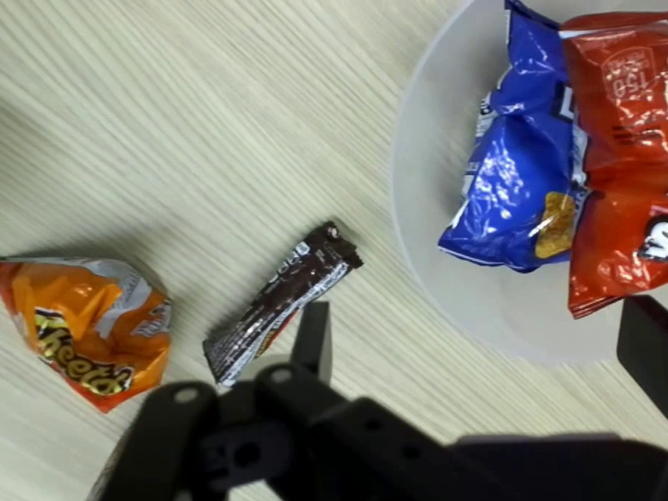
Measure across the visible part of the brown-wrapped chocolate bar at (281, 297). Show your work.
Physical span ~ 11.8 cm
Endpoints: (209, 364), (347, 238)
Span in pixels = sqrt((347 - 209)**2 + (364 - 238)**2) = 187 px
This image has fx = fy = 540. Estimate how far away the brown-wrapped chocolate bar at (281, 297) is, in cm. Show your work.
Depth = focal length * physical span / span in pixels = 540 * 11.8 / 187 = 34.1 cm
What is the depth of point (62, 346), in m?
0.296
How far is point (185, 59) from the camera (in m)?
0.306
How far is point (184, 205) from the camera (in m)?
0.334
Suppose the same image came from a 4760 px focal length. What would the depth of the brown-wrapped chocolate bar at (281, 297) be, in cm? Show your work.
Depth = focal length * physical span / span in pixels = 4760 * 11.8 / 187 = 300.4 cm
